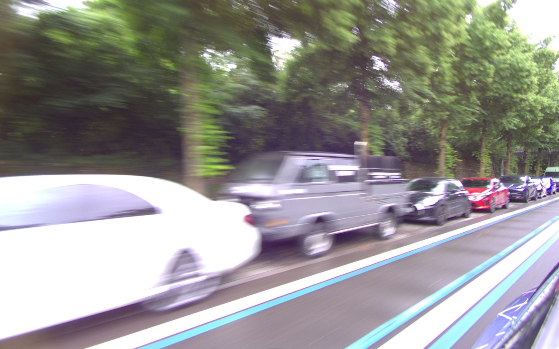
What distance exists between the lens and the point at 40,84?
945 cm

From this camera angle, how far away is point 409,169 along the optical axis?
25844 mm

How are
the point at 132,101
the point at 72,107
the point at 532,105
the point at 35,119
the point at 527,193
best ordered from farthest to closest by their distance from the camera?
the point at 532,105 > the point at 527,193 > the point at 132,101 > the point at 72,107 > the point at 35,119

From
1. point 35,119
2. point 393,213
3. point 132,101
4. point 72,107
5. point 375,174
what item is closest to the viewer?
point 375,174

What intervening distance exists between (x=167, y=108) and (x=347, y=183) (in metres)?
8.81

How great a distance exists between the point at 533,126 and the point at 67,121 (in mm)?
33251

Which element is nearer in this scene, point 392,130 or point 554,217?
point 554,217

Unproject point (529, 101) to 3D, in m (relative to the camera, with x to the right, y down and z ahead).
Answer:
(19.38, -5.14, 22.07)

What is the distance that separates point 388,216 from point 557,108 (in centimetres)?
2611

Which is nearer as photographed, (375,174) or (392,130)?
(375,174)

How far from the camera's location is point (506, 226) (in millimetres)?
8316

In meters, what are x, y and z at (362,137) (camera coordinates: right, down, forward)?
(3.72, -1.38, 12.37)

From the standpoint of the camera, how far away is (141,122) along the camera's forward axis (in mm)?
13167

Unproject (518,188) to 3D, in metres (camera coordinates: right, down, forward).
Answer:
(13.79, 0.97, 16.42)

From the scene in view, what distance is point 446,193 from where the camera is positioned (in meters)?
9.07

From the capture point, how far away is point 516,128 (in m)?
26.0

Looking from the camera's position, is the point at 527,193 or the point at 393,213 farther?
the point at 527,193

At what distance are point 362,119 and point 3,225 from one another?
11.7m

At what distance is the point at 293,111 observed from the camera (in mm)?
17239

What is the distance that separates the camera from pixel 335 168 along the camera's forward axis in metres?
5.69

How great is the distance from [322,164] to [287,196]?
1335mm

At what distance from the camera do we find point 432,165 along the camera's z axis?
28.9 meters

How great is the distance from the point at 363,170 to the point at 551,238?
4.98 m
